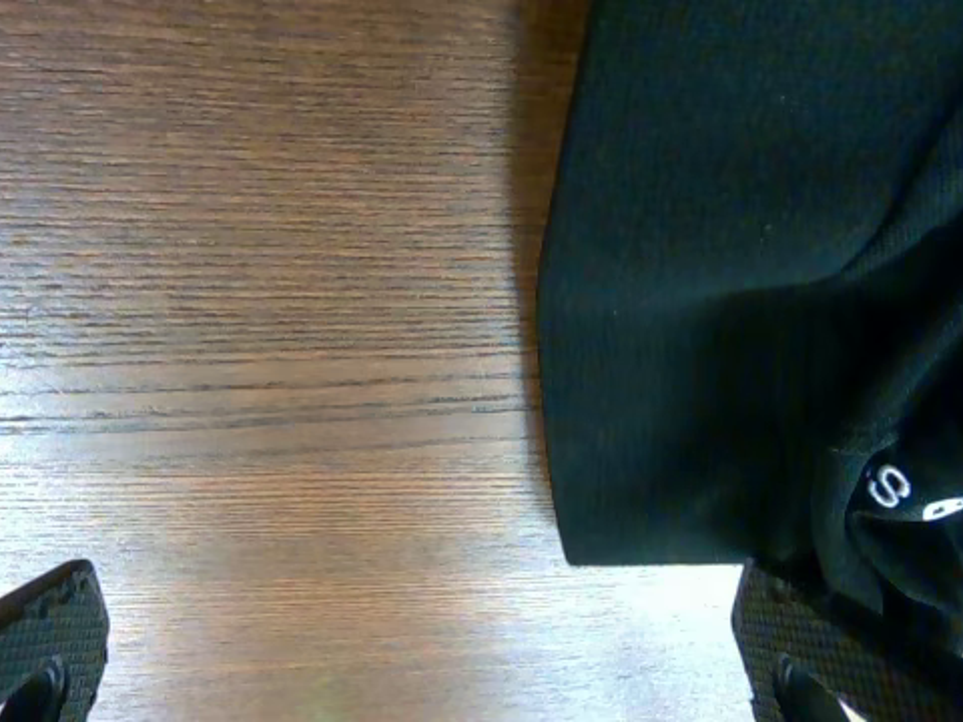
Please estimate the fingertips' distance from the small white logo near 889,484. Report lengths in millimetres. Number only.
122

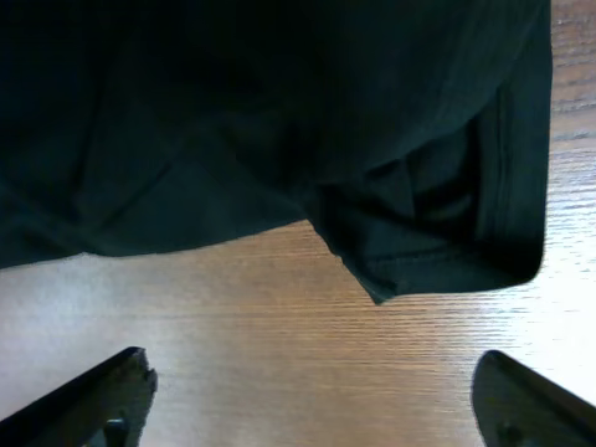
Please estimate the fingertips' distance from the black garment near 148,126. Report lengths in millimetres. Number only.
114

